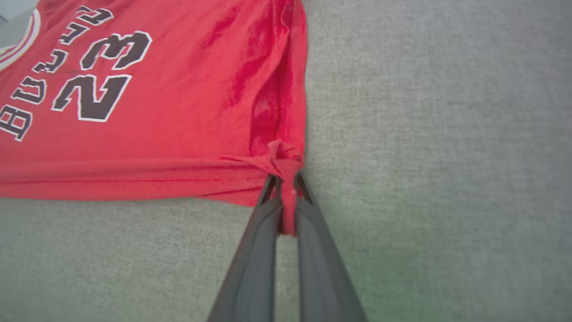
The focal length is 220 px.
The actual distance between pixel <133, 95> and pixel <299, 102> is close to 5 in.
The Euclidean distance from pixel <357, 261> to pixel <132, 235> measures 5 in.
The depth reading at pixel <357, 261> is 4 in.
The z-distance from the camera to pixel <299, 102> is 5 in.
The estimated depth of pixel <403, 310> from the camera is 4 in.
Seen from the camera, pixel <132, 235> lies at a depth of 5 in.
